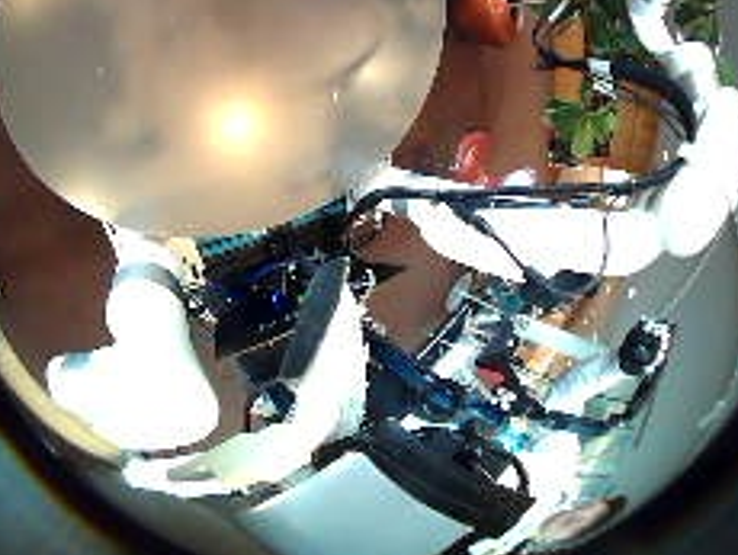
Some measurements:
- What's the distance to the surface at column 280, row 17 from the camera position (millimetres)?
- Approx. 181 mm.
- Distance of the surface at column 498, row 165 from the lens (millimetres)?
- Approx. 2583 mm.
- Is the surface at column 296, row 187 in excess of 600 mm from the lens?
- No.
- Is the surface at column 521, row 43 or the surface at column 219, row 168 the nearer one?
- The surface at column 219, row 168.
